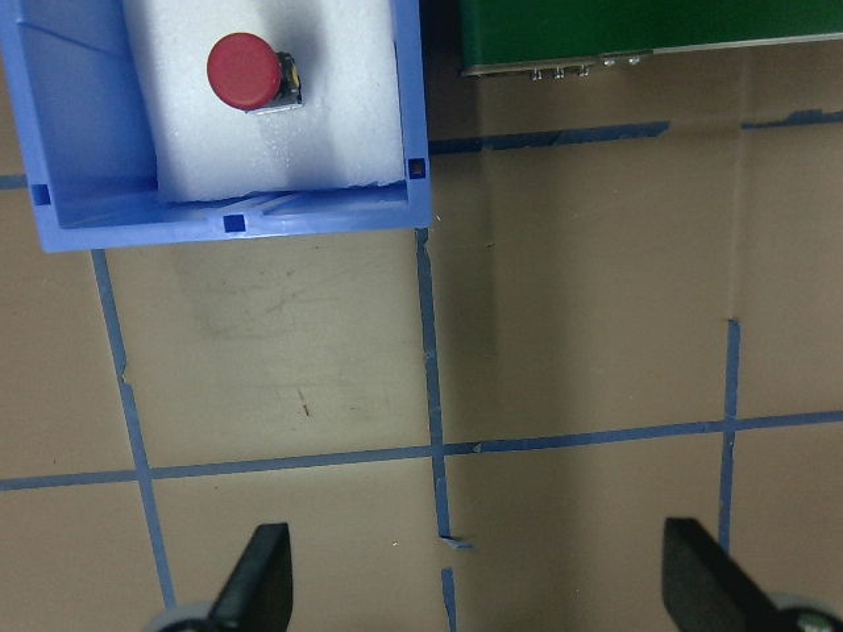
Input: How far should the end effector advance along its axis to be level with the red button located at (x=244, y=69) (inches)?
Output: 7.0 inches
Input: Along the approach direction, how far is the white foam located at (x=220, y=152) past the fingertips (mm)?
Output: 258 millimetres
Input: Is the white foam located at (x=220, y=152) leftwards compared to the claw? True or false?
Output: true
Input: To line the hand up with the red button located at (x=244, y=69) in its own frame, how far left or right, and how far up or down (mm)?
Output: left: 108 millimetres / up: 169 millimetres
